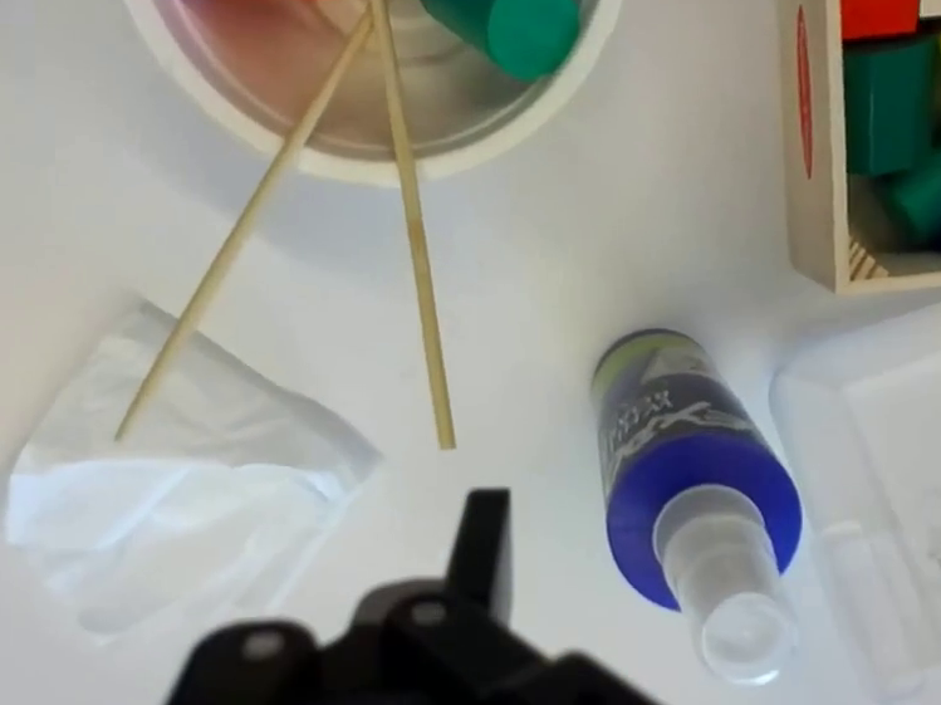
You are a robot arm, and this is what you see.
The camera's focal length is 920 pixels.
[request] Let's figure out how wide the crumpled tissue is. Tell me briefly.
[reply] Approximately 11.2cm.
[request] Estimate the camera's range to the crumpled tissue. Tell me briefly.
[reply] Roughly 34.8cm from the viewpoint.
